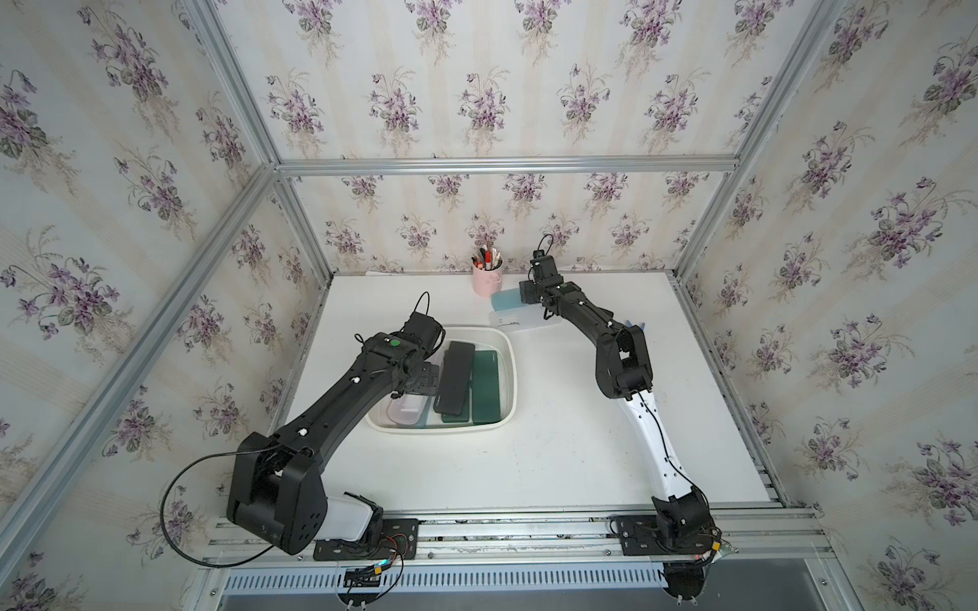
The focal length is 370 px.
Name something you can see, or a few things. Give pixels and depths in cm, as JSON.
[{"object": "white plastic storage box", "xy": [476, 366], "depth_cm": 99.3}, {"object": "clear frosted pencil case", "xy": [404, 410], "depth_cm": 87.0}, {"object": "black pencil case", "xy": [455, 372], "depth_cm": 96.1}, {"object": "aluminium rail base", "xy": [471, 551], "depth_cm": 73.5}, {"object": "pink pen cup", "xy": [486, 282], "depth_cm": 111.6}]
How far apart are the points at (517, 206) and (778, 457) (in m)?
0.919
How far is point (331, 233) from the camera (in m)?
1.145
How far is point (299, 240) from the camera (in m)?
1.114
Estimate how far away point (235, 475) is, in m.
0.423
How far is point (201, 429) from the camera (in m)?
0.743
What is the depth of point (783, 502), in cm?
83.0
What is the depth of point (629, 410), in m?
0.700
